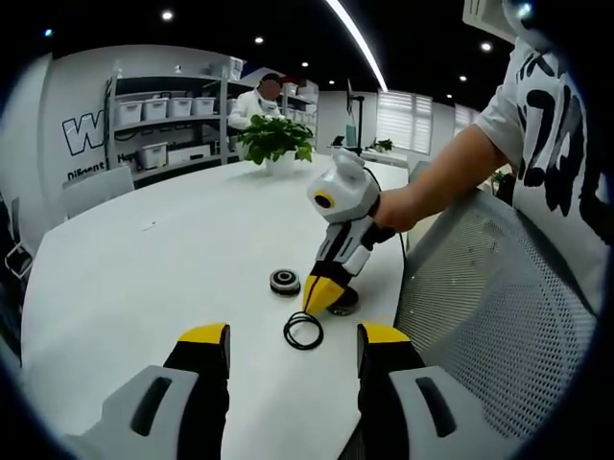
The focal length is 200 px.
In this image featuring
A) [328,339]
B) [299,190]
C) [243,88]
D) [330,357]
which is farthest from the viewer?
[243,88]

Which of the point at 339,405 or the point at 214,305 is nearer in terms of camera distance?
the point at 339,405

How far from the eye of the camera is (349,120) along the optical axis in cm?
468.2

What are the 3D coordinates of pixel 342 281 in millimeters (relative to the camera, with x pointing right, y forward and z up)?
(46, 223, -55)

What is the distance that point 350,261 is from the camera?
8.60 inches

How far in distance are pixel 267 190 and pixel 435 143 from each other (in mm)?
5505

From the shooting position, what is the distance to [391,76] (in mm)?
3553

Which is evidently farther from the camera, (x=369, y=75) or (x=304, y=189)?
(x=369, y=75)

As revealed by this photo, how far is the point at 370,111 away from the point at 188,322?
19.514 ft

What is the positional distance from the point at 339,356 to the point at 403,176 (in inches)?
52.03

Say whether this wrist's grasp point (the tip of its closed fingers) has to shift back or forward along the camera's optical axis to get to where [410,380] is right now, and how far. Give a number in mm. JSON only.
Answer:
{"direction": "back", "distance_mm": 65}

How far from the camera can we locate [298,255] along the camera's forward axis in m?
0.363

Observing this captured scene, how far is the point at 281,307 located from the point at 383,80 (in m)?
5.180

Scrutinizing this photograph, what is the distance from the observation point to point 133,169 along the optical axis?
5.512ft

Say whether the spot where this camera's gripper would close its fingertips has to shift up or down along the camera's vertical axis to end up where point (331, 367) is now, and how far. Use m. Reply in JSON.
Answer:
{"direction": "down", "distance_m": 0.083}

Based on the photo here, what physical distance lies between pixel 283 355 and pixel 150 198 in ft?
2.630

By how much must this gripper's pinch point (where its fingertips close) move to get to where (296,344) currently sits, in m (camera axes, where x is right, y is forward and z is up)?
(-0.009, 0.085, -0.065)

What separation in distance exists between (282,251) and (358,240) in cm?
18.2

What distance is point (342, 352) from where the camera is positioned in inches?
7.68

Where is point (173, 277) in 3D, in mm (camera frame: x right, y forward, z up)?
(-214, 282, -74)

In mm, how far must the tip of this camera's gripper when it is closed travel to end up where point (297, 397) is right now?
103

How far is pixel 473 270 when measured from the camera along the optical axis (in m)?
0.184

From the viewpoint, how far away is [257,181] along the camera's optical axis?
0.843m

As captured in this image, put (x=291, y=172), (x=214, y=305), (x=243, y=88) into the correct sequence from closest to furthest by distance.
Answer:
(x=214, y=305)
(x=291, y=172)
(x=243, y=88)

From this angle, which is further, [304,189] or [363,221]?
[304,189]

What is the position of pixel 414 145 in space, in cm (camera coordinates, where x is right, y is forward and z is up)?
(302.3, 447.2, 235.7)

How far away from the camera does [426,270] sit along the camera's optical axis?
0.975ft
